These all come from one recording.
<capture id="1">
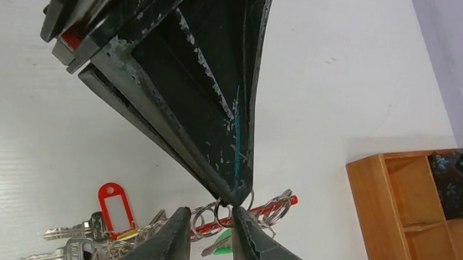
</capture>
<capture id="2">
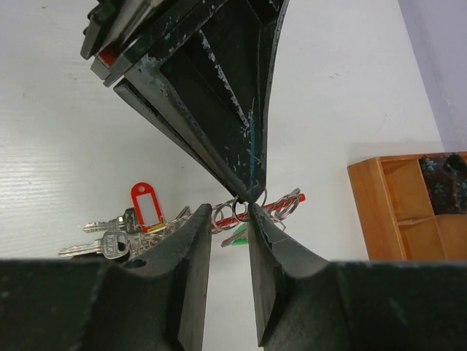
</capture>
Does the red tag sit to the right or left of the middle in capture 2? left
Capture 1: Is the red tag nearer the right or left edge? left
